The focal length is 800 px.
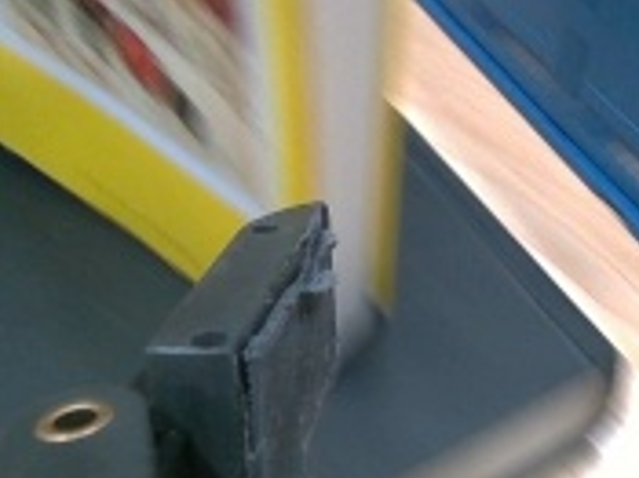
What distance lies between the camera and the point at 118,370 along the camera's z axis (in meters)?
0.19

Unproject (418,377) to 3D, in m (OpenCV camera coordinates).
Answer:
(0.023, 0.031, 0.179)

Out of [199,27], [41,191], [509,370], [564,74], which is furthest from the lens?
[564,74]

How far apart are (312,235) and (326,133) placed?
5.8 centimetres

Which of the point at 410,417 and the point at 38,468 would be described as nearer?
the point at 38,468

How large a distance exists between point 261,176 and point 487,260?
0.222ft

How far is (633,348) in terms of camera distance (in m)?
0.23

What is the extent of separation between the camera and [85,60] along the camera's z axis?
0.19 m

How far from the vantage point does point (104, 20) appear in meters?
0.18

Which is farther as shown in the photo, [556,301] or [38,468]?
[556,301]

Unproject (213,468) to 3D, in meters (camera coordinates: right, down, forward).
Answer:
(-0.009, 0.020, 0.074)

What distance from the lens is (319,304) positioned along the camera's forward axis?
0.09m

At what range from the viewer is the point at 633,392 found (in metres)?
0.22

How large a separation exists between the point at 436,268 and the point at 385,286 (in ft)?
0.06

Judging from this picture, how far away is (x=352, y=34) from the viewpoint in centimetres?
13.7

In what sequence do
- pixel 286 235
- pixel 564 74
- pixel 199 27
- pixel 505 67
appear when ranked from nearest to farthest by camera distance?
pixel 286 235 → pixel 199 27 → pixel 564 74 → pixel 505 67

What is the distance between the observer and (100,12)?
176 mm

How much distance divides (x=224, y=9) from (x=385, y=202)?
0.167ft

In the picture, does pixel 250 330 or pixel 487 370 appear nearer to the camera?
pixel 250 330

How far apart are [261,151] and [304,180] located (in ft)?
0.04

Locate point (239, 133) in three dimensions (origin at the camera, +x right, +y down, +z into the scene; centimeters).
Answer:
(-1.5, -2.1, 16.2)

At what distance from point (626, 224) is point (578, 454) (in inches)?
3.53

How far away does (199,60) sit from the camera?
0.16 meters
